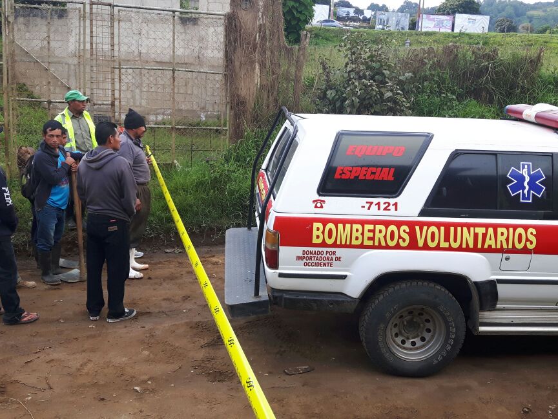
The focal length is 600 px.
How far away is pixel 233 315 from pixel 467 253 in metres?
1.84

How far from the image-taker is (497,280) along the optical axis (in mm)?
4680

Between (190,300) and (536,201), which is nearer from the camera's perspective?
(536,201)

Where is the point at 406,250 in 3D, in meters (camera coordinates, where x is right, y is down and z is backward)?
(0.95, 0.31, -4.54)

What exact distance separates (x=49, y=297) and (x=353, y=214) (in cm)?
370

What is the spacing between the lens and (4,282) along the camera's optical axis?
5.56 m

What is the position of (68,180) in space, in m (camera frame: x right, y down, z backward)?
(-2.38, -0.33, -6.72)

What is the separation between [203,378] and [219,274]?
103 inches

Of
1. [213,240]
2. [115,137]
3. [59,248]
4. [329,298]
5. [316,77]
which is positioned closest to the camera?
[329,298]

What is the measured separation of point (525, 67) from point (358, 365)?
813cm

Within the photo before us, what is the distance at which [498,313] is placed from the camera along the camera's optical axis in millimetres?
4838

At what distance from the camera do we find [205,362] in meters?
4.95

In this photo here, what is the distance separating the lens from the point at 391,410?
429 centimetres

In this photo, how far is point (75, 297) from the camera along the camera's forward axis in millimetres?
6484

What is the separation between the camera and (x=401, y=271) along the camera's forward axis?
4.56 m

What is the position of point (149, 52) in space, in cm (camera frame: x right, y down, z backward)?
(-244, -295, -1128)

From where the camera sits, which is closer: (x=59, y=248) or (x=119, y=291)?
(x=119, y=291)

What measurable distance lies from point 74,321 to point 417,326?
3.25 m

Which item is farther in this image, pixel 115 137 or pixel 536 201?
pixel 115 137

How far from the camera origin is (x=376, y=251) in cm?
454

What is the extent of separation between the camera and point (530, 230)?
4.63 metres

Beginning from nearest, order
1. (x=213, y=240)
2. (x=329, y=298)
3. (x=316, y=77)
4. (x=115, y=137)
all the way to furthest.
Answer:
(x=329, y=298), (x=115, y=137), (x=213, y=240), (x=316, y=77)

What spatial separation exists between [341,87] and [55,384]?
22.6ft
